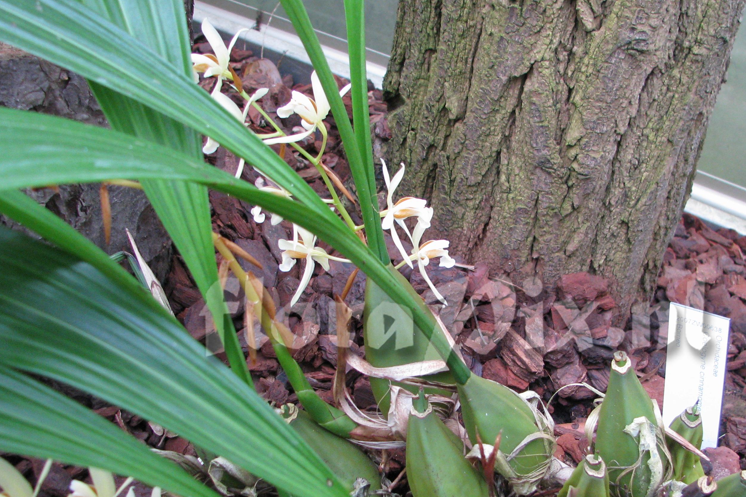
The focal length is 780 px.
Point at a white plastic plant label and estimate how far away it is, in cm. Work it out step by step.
Location: (696, 366)
Edge pixels: (692, 307), (703, 448)
Span in the image = sqrt((703 - 692)**2 + (448 - 307)**2) = 141 px
Physical span ~ 9.0 cm
Distance = focal length * physical span / span in the image = 780 * 9.0 / 141 = 49.8 cm
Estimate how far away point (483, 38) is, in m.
0.494
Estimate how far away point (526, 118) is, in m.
0.506
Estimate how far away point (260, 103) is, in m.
0.673
